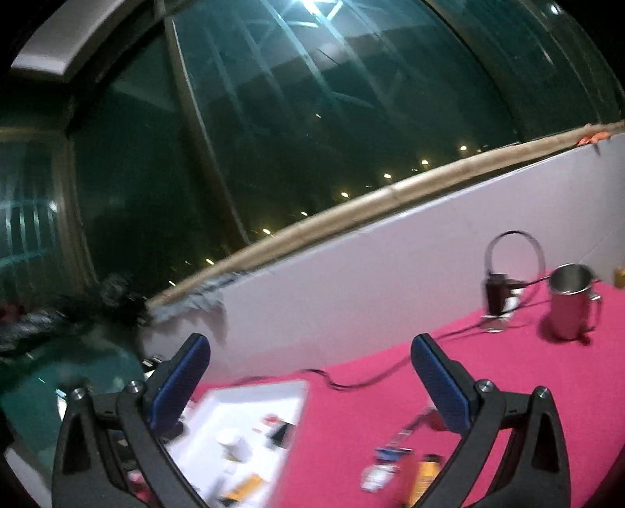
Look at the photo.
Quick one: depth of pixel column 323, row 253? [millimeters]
It's roughly 462 millimeters from the lens.
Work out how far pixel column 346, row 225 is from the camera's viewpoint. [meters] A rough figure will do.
Depth: 0.48 meters.
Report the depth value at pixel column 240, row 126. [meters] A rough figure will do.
0.62 meters, roughly.
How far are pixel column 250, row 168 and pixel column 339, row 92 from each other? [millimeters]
About 349 millimeters.
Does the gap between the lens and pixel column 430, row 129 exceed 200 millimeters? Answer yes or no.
Yes
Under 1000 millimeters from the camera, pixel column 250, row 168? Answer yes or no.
Yes
